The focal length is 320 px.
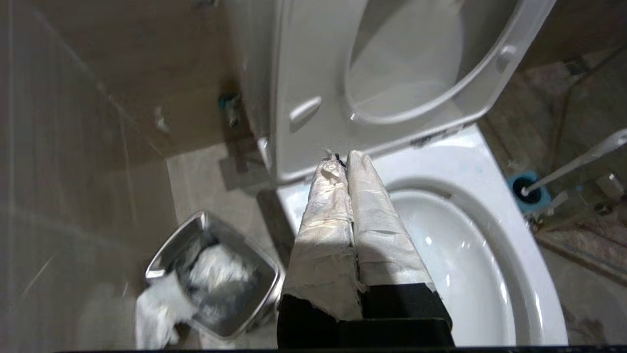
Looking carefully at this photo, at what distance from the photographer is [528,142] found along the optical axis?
3.466 feet

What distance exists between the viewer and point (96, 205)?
504mm

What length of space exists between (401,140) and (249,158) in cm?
61.7

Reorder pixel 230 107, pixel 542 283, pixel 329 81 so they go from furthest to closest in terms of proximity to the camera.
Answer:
pixel 230 107
pixel 542 283
pixel 329 81

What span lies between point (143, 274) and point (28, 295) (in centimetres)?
27.9

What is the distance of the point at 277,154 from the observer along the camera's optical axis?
1.414ft

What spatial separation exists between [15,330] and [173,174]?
0.713m

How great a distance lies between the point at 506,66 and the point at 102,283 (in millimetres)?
682

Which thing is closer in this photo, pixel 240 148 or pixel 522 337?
pixel 522 337

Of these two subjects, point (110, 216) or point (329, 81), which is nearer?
point (329, 81)

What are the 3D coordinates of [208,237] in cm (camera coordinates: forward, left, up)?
(69.1, 23.0, -12.5)

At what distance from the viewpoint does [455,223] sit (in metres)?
0.614

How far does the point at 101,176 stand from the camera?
1.784 feet

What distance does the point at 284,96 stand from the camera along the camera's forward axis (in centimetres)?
35.1

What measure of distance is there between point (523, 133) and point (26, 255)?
128.2cm

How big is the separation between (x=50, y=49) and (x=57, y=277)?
0.355 meters

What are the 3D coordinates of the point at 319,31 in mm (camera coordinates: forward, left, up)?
(295, -5, 139)

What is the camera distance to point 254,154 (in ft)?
3.407

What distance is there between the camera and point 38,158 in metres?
0.394

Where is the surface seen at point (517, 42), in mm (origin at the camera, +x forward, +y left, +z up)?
(424, -275, 185)

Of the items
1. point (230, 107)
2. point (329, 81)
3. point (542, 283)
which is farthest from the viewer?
point (230, 107)

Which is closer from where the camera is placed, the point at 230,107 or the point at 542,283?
the point at 542,283

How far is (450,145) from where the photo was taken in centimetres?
58.1
